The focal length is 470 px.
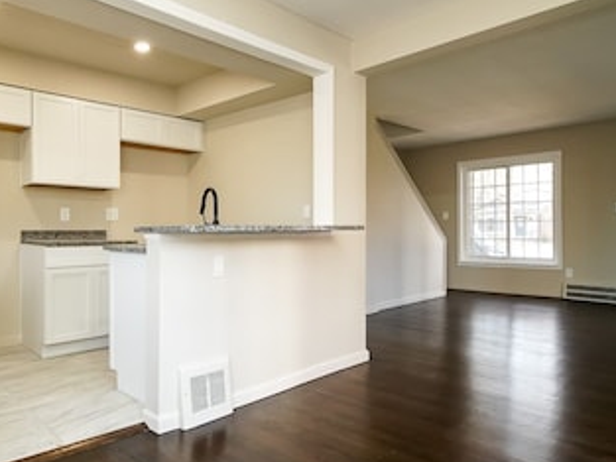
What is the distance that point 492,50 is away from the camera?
4.23 m

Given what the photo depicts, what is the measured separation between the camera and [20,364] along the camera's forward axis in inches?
130

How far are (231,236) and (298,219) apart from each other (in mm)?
1826

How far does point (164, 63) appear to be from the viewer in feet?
14.1

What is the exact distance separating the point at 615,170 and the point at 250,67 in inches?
228

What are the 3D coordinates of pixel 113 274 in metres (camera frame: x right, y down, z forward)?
(-1.36, 0.30, 3.03)

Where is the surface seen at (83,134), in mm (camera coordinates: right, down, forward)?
(-2130, -898, 4138)

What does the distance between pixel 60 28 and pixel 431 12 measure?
273 cm

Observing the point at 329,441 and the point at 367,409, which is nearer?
the point at 329,441

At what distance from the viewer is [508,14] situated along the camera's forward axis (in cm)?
303

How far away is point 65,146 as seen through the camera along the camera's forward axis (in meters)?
4.01

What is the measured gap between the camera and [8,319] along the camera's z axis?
385 cm

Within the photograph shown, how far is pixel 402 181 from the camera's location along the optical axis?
22.4 ft

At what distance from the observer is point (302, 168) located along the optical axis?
14.9 feet

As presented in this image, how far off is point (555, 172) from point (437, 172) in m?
1.76

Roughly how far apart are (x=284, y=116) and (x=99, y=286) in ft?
7.82

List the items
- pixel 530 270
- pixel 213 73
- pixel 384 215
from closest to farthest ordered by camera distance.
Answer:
pixel 213 73 → pixel 384 215 → pixel 530 270

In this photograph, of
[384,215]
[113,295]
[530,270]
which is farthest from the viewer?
[530,270]

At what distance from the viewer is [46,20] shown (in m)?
3.29

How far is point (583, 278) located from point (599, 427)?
17.1 ft

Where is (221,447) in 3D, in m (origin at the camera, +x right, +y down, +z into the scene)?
(-0.44, 1.07, 2.22)

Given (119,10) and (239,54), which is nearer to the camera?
(119,10)

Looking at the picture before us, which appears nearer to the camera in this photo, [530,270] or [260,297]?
[260,297]
